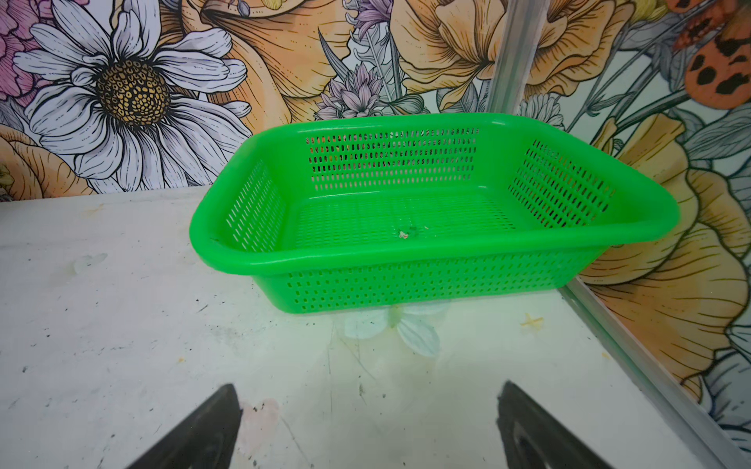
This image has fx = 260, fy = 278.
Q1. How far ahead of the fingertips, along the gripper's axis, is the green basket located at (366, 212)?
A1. 28.3 cm more.

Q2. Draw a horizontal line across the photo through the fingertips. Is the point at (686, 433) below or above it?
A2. In the photo, the point at (686, 433) is below the fingertips.

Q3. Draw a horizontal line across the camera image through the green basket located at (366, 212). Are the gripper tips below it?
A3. Yes.

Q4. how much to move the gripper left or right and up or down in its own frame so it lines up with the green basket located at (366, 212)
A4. Shift 0.1 cm right and 3.5 cm down.

